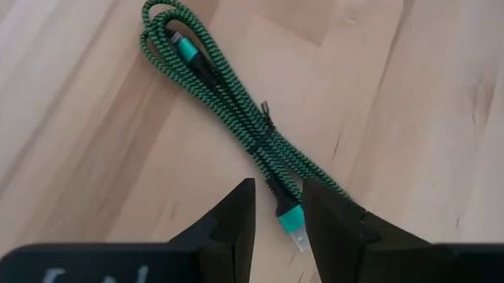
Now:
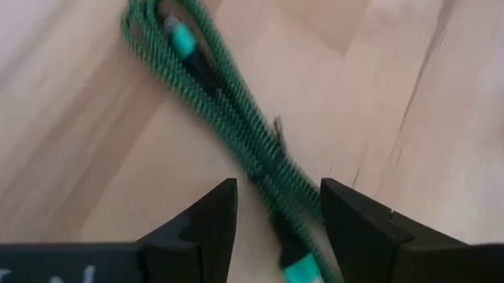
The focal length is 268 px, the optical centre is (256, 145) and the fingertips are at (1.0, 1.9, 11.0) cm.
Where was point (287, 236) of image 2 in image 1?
[280, 192]
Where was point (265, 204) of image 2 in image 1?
[260, 169]
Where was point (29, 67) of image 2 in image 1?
[79, 82]
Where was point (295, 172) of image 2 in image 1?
[282, 144]
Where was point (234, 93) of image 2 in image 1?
[230, 87]
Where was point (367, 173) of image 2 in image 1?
[346, 141]
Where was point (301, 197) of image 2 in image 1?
[289, 162]
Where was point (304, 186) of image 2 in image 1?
[290, 154]
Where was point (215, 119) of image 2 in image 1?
[216, 109]
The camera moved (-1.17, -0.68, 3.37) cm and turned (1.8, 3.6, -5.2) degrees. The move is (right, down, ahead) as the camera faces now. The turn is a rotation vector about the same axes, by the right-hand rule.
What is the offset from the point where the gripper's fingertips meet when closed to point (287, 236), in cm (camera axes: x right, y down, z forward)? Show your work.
In image 1: (280, 192)
Lens distortion: small
Without the rotation = (280, 192) rotated by (-1.8, -3.6, 5.2) degrees = (258, 202)
Parallax in y = 202 - 236 = -34 px
Pixels from centre = 202 - 145 = 57 px
Depth = (focal length · move down - pixels from centre · move ahead) / parallax = (268 · (-0.68) - 57 · 3.37) / (-34) = (-182.24 - 192.09) / (-34) = -374.33 / (-34) = 11.0 cm
Right of the camera = (x - centre x) · depth / focal length = (287 - 256) · 11.0 / 268 = 1.3 cm
Down from the camera = (y - centre y) · depth / focal length = (236 - 145) · 11.0 / 268 = 3.7 cm
Offset = (right, down, depth) - fingertips = (1.3, 3.7, 11.0) - (1.0, 1.9, 11.0) = (0.3, 1.8, 0.0) cm
Between the fingers? maybe
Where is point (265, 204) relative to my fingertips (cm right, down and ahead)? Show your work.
In image 1: (260, 169)
Lens distortion: small
Without the rotation = (260, 169) rotated by (-1.8, -3.6, 5.2) degrees = (241, 177)
Parallax in y = 177 - 204 = -27 px
Pixels from centre = 177 - 145 = 32 px
Depth = (focal length · move down - pixels from centre · move ahead) / parallax = (268 · (-0.68) - 32 · 3.37) / (-27) = (-182.24 - 107.84) / (-27) = -290.08 / (-27) = 10.7 cm
Right of the camera = (x - centre x) · depth / focal length = (265 - 256) · 10.7 / 268 = 0.4 cm
Down from the camera = (y - centre y) · depth / focal length = (204 - 145) · 10.7 / 268 = 2.4 cm
Offset = (right, down, depth) - fingertips = (0.4, 2.4, 10.7) - (1.0, 1.9, 11.0) = (-0.6, 0.5, -0.3) cm
Between the fingers? yes
